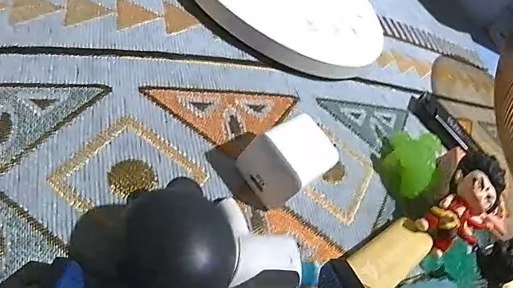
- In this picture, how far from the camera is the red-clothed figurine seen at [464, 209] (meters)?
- about 0.172 meters
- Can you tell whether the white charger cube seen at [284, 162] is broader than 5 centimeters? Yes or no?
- no
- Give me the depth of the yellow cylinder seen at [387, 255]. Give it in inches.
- about 6.3 inches
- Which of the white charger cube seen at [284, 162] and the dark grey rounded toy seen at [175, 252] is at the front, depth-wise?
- the dark grey rounded toy
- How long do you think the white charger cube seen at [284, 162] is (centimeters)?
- about 3.7 centimeters
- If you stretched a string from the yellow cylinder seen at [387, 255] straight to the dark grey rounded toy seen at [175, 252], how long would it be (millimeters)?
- about 105 millimeters
